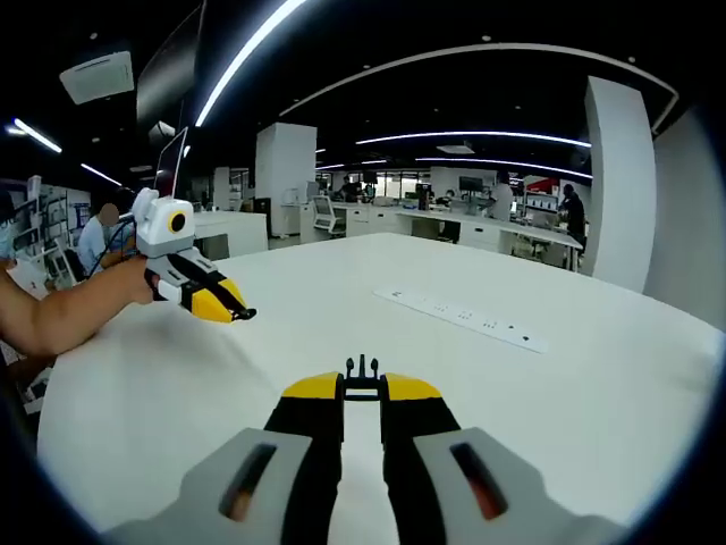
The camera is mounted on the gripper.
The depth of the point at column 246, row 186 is 202 in.
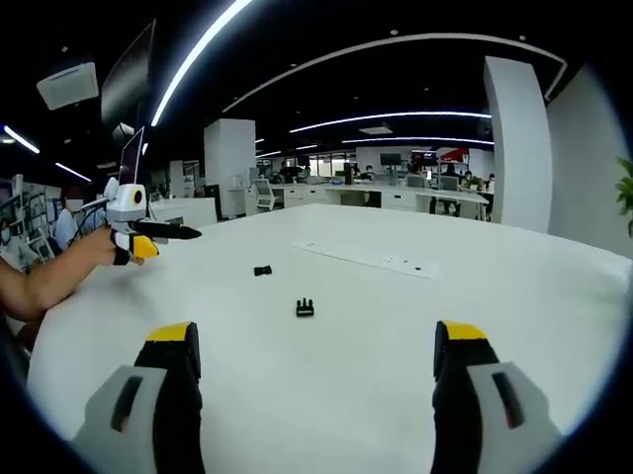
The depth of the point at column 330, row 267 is 14 in.
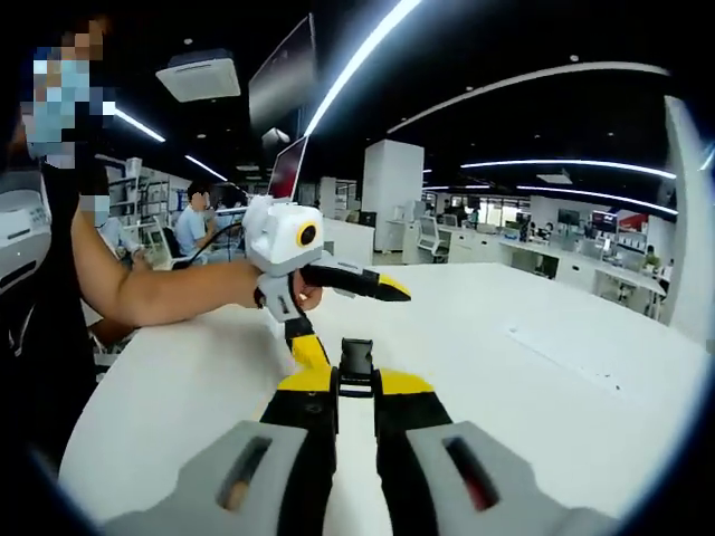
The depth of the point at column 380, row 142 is 191 in.
